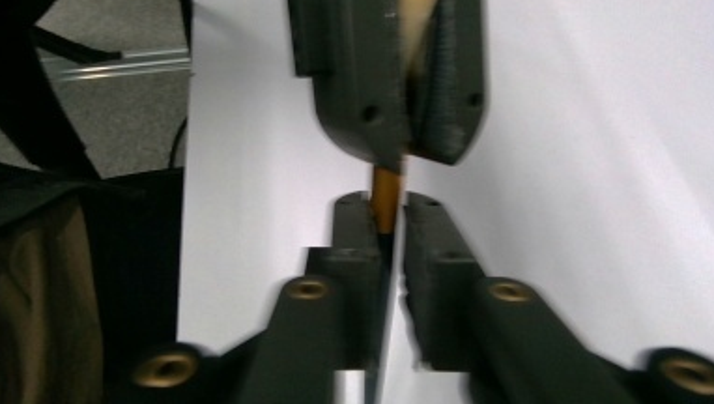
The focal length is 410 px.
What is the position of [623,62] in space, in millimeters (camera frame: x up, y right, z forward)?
(93, 178, 275)

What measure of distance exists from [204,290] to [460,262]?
0.525 ft

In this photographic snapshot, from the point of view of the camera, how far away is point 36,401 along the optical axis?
23.4 cm

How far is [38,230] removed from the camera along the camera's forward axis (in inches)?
11.38

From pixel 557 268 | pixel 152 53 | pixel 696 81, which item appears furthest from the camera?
pixel 152 53

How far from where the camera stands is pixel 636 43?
282 millimetres

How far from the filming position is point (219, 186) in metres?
0.228

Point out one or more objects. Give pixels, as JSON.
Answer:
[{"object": "paintbrush", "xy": [384, 195]}]

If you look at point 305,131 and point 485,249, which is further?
point 305,131

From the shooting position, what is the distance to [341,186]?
22.9 centimetres

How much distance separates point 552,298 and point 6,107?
1.586ft

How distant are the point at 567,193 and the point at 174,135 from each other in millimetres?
1010

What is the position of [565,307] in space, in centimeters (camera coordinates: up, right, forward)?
(-5.1, 10.1, 20.0)

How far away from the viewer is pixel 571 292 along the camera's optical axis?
0.204 m

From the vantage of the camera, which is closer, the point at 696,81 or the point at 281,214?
the point at 281,214

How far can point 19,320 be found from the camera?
252mm

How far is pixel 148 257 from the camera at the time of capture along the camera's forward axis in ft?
1.041

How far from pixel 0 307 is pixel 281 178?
205 mm
